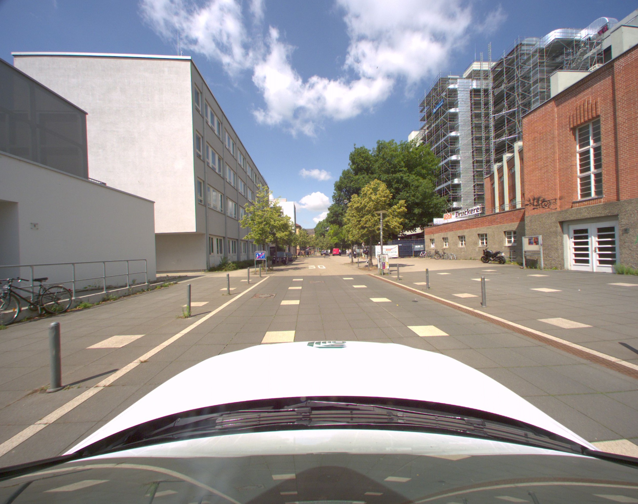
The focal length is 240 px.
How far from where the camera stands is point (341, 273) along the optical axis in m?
16.7

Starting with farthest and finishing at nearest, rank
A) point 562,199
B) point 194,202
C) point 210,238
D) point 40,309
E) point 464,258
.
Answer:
point 464,258 > point 210,238 > point 194,202 > point 562,199 > point 40,309

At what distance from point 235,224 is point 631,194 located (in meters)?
29.1

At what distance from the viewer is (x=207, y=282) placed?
12224mm

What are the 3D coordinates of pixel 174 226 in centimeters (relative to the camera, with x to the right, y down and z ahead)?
(-1104, -174, 1768)

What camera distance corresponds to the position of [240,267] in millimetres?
21602

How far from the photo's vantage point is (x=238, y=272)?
1819 centimetres

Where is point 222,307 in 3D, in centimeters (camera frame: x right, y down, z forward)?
(-283, 158, 665)

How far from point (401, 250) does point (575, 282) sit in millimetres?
26161

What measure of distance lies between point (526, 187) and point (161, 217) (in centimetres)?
2428

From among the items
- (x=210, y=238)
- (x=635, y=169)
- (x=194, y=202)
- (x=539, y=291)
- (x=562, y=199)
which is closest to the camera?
(x=539, y=291)

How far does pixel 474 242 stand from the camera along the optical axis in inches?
903

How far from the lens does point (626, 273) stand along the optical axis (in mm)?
9825

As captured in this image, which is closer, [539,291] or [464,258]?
[539,291]

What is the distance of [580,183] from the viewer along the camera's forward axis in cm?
1191

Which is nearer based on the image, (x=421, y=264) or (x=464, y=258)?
(x=421, y=264)

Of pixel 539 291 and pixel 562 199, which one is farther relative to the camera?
pixel 562 199

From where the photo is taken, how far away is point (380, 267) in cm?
1476

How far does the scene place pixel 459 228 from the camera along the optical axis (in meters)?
25.2

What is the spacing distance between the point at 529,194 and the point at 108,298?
20.7 metres

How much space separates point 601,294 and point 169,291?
14.4m

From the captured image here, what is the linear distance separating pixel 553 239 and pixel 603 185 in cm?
308

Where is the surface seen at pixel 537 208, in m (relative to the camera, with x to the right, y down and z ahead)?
(12.13, -2.35, 13.50)
